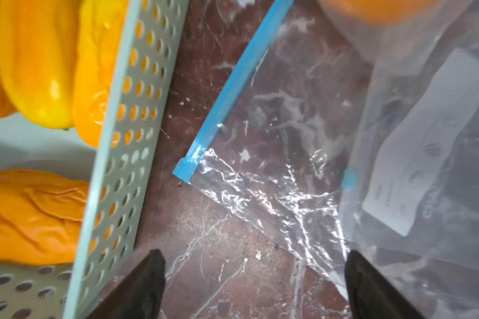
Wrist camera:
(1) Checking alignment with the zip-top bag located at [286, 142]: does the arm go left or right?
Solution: right
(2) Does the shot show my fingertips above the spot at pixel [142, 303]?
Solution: yes
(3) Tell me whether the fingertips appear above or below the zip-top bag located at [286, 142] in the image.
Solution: below
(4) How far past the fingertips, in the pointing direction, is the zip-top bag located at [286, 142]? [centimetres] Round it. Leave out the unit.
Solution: 11
